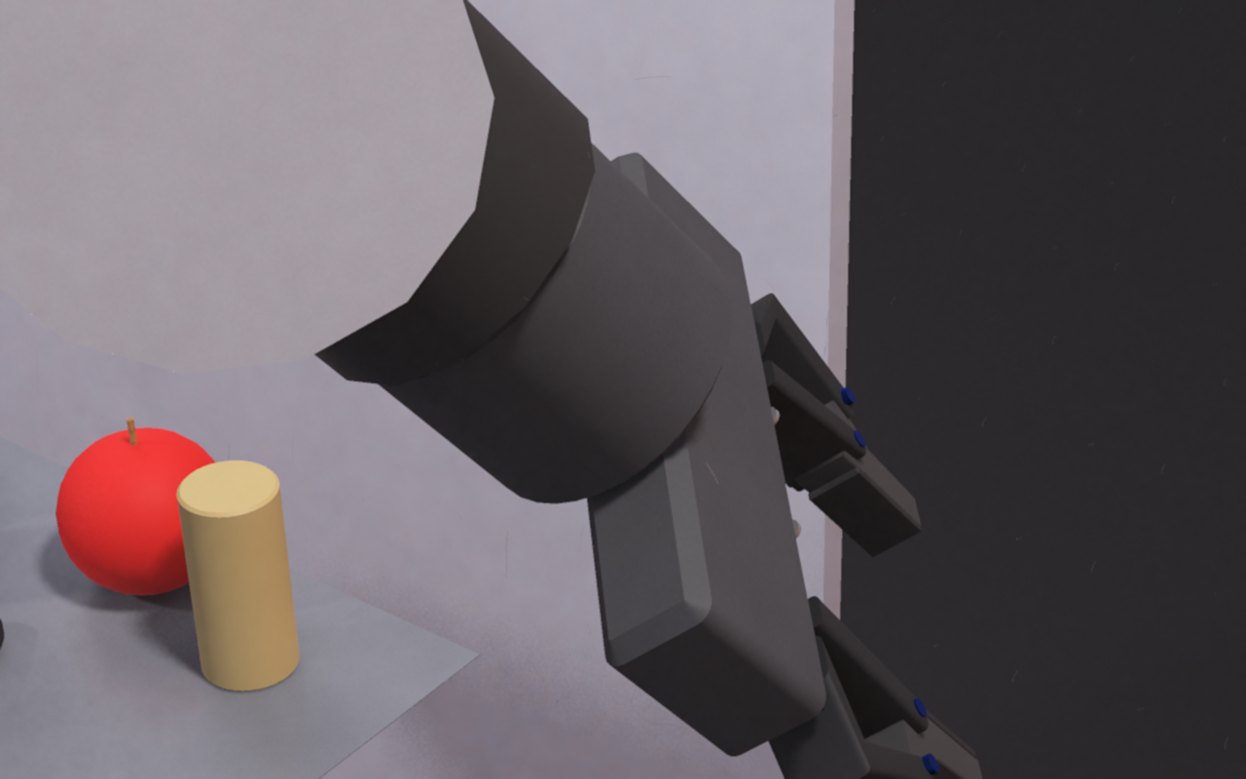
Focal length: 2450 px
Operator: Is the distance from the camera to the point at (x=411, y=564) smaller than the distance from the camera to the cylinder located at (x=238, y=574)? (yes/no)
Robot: no
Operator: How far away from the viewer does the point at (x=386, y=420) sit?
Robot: The camera's distance to the point at (x=386, y=420) comes out to 133.0 centimeters.
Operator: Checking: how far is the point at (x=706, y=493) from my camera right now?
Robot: In this image, the depth of the point at (x=706, y=493) is roughly 49.0 centimeters.
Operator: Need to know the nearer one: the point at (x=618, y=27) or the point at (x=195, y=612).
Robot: Between the point at (x=618, y=27) and the point at (x=195, y=612), the one that comes first in depth is the point at (x=195, y=612).
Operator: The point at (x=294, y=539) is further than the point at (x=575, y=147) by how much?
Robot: The point at (x=294, y=539) sits deeper in the scene than the point at (x=575, y=147), by 95.5 centimeters.
